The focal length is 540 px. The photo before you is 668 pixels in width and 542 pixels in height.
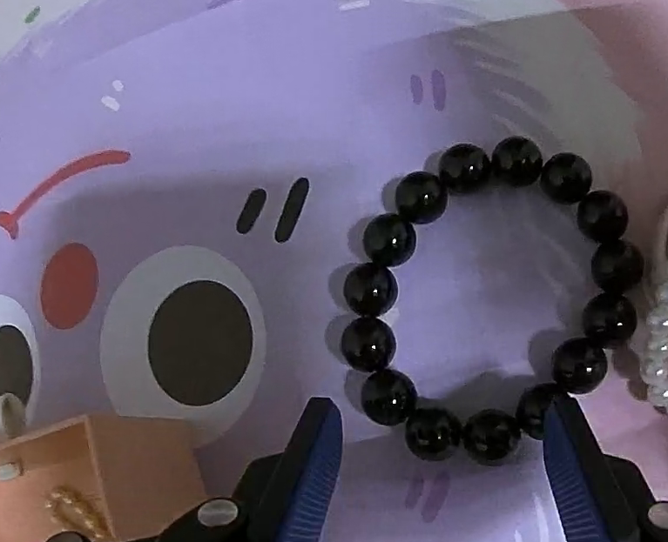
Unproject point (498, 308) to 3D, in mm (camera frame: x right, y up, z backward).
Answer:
(46, -11, -145)

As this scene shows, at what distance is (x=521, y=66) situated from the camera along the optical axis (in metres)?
0.16

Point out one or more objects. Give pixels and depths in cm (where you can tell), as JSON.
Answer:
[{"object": "peach jewelry tray", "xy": [30, 507], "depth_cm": 16.8}, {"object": "black bead bracelet", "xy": [491, 298]}]

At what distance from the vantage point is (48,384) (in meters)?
0.18

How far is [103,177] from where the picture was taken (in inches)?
7.82

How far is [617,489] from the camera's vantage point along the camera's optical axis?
7.5cm

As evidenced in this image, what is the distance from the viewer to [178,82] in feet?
0.66

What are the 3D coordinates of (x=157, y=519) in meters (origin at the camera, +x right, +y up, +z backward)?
(-0.049, -0.064, -0.125)

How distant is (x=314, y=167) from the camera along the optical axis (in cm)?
17.3

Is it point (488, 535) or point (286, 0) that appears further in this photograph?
point (286, 0)

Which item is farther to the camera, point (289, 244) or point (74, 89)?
point (74, 89)

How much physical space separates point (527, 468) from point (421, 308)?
0.05 metres

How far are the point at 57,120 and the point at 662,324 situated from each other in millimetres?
249

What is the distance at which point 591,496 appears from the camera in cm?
7.5

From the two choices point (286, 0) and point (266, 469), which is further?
point (286, 0)

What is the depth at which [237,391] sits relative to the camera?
0.525 feet

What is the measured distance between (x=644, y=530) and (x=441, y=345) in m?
0.09

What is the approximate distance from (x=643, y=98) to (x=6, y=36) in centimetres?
33.3
